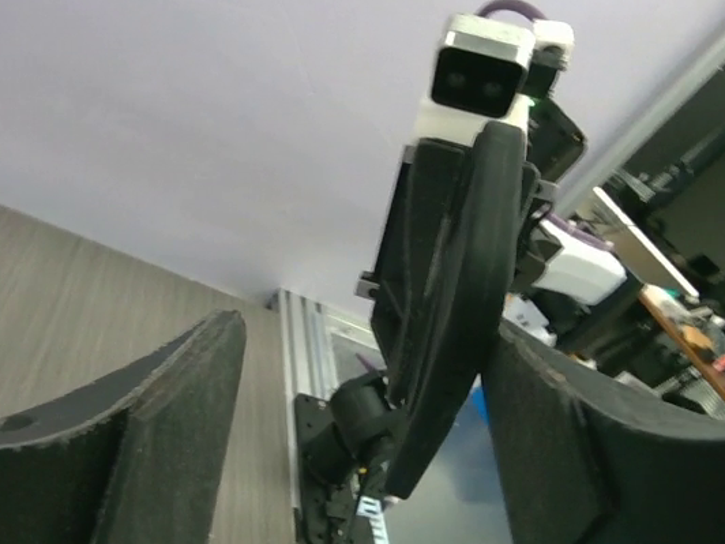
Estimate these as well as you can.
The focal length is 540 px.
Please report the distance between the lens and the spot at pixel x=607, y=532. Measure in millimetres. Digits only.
71
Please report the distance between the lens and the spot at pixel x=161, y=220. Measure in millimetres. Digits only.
753
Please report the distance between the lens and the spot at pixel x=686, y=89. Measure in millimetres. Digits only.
731
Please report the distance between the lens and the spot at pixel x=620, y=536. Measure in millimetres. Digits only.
68
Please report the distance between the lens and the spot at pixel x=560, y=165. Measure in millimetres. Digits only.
345
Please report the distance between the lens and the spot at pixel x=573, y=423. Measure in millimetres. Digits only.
81
